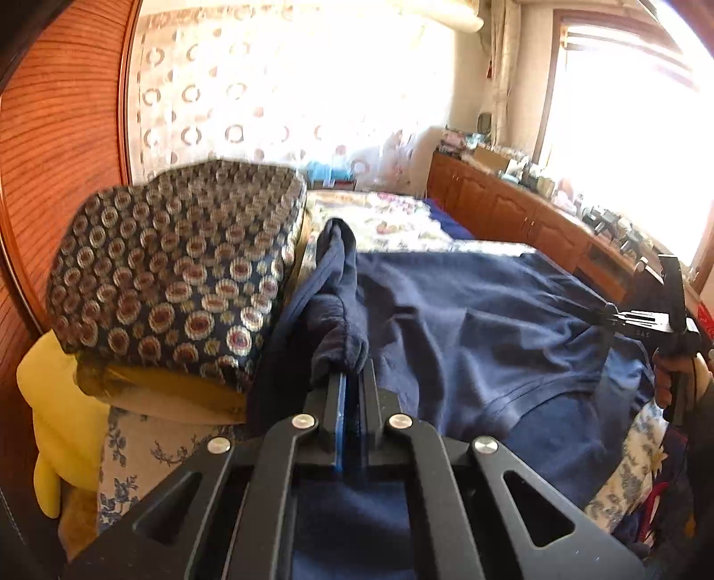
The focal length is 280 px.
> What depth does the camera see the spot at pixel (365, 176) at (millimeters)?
Roughly 2009 millimeters.
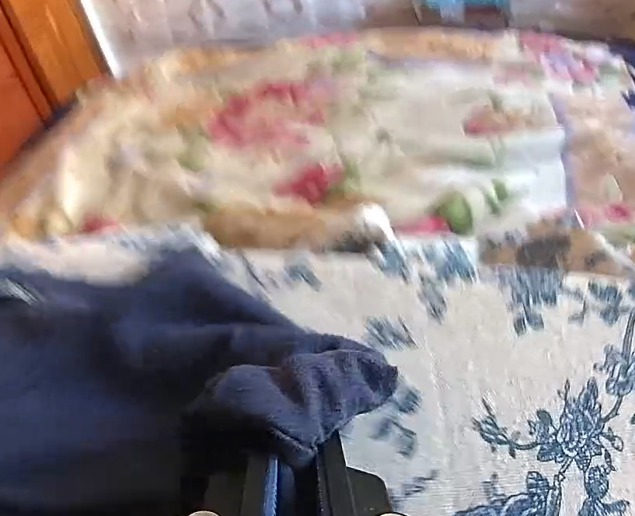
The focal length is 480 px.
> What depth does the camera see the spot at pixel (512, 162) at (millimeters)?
Roughly 669 millimeters.
